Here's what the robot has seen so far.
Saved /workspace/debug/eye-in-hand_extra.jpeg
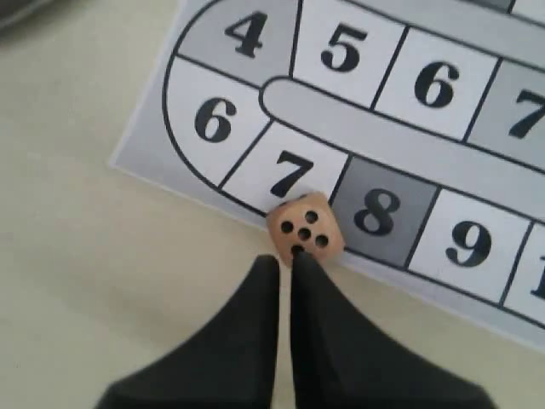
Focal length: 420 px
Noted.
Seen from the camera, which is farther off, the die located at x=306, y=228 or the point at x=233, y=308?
die located at x=306, y=228
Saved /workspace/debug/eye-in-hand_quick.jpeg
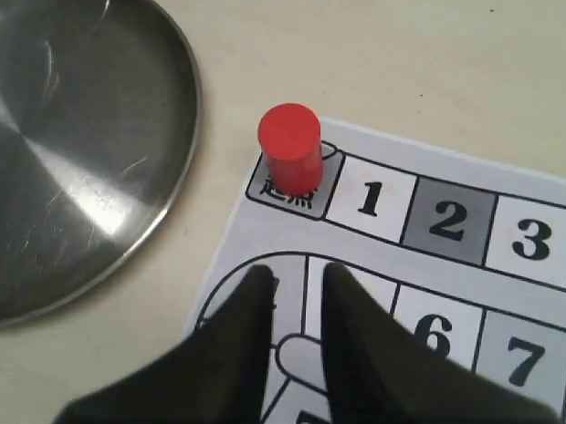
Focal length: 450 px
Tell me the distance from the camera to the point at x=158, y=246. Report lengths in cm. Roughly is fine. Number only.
28
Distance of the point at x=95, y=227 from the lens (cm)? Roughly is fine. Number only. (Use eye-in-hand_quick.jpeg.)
28
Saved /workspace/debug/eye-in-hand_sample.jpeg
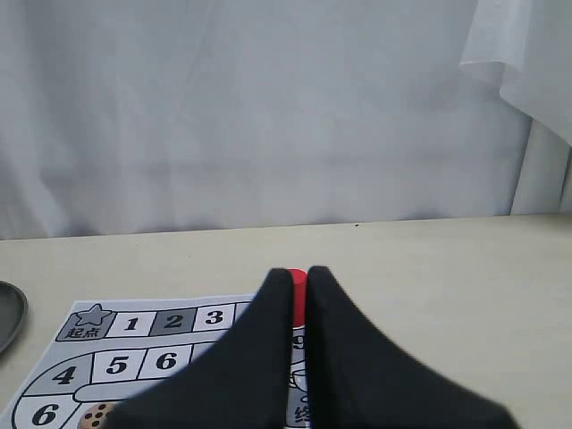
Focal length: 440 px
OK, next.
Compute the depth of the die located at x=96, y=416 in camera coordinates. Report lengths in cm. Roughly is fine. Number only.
38
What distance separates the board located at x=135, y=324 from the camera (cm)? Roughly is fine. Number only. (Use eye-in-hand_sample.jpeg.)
50
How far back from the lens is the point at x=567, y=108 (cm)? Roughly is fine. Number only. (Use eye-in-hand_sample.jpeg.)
63
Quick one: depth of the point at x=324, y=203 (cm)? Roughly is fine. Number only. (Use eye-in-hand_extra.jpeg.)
18
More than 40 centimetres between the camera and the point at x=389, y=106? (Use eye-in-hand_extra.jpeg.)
no
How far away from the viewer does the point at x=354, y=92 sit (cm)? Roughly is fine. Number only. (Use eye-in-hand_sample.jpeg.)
67
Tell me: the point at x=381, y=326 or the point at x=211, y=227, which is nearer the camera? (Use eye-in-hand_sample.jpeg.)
point at x=381, y=326
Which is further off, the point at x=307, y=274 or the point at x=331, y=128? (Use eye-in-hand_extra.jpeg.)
point at x=331, y=128
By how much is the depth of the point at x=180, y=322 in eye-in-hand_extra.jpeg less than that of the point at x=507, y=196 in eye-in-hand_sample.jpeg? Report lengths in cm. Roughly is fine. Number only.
54
